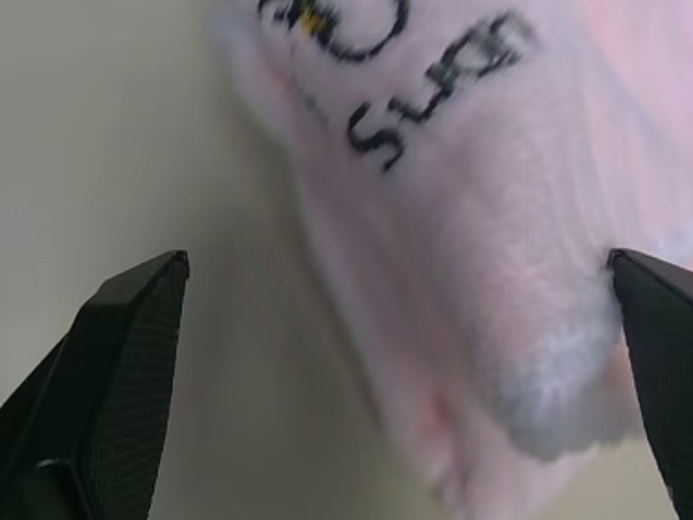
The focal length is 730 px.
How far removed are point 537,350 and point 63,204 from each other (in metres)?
0.151

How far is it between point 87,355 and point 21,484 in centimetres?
2.0

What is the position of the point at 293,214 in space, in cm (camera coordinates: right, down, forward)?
(-1.6, -1.4, 22.4)

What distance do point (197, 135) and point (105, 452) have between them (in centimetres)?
15.8

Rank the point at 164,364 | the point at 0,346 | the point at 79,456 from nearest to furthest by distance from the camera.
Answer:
1. the point at 79,456
2. the point at 164,364
3. the point at 0,346

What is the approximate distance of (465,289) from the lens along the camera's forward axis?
12.4cm

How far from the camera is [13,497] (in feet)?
0.244

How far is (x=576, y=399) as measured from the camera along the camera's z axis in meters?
0.120

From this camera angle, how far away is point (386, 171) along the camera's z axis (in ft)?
0.452

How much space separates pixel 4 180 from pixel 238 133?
72mm

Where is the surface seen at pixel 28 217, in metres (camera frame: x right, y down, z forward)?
(-0.093, -0.012, 0.209)

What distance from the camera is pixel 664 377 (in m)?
0.106

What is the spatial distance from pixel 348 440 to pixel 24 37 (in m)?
0.170

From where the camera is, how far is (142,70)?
23.7 centimetres

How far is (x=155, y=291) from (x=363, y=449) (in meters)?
0.102

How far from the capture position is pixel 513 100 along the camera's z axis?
129 mm

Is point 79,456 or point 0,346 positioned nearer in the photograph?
point 79,456

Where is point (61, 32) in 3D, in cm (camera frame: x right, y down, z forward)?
(-9.7, -7.7, 24.1)

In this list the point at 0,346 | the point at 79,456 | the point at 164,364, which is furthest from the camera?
the point at 0,346

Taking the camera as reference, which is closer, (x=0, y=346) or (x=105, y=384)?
(x=105, y=384)

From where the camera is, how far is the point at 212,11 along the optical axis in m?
0.251

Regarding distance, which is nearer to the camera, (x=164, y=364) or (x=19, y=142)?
(x=164, y=364)

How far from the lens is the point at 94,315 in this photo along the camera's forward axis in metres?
0.099
